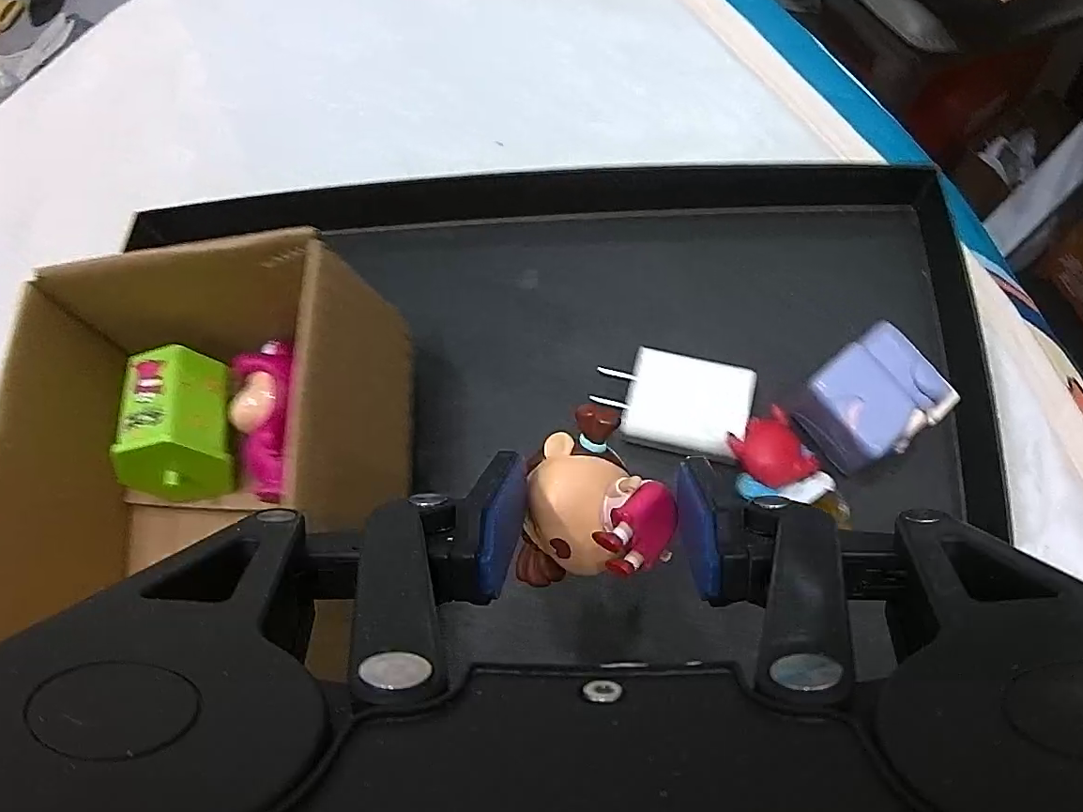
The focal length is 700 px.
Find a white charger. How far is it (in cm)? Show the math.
Location: (684, 404)
Edges: (662, 446), (681, 355)
Size in the image = √((681 - 662)² + (446 - 355)²) = 93 px
True size ≈ 3.6 cm
Distance from the camera = focal length · true size / size in the image = 700 · 3.6 / 93 = 27.1 cm
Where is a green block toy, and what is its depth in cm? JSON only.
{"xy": [168, 451], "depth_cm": 22.8}
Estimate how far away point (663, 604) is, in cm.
24.8
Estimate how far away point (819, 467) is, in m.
0.25
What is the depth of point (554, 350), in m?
0.29
